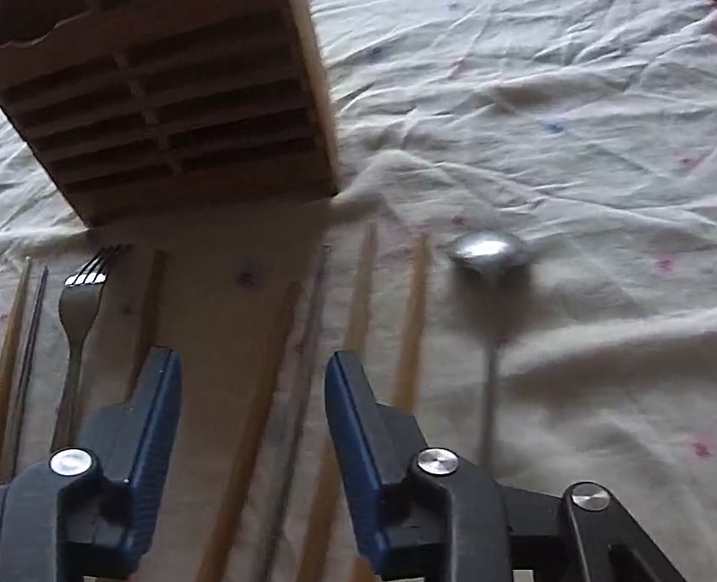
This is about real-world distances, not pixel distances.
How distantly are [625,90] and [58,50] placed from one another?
0.951ft

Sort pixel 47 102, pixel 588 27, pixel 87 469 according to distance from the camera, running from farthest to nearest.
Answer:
pixel 588 27 → pixel 47 102 → pixel 87 469

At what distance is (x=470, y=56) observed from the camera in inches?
11.69

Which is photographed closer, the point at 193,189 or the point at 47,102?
the point at 47,102

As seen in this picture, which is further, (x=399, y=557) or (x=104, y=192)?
(x=104, y=192)

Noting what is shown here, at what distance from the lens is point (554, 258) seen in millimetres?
206

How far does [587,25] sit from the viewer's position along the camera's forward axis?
0.987 ft

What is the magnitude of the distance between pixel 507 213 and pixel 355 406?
14.8 centimetres

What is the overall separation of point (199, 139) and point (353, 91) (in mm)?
113

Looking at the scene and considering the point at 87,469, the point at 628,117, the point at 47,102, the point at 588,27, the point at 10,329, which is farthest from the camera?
the point at 588,27

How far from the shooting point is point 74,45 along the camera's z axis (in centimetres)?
17.1

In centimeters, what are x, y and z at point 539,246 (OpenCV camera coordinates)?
(7.6, -1.6, 21.1)

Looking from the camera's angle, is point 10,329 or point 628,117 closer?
point 10,329

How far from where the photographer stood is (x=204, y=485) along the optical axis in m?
0.17

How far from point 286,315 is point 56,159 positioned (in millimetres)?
137

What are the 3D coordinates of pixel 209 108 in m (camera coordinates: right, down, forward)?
(-0.061, -0.077, 0.206)

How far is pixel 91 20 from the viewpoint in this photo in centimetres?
16.3

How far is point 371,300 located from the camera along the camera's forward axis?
20.9 cm

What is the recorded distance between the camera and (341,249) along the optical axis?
226mm

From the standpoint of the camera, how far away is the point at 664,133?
235 millimetres

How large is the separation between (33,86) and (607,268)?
254 millimetres

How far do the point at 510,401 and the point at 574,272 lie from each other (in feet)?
0.20

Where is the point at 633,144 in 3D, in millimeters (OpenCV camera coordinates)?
(143, -67, 234)
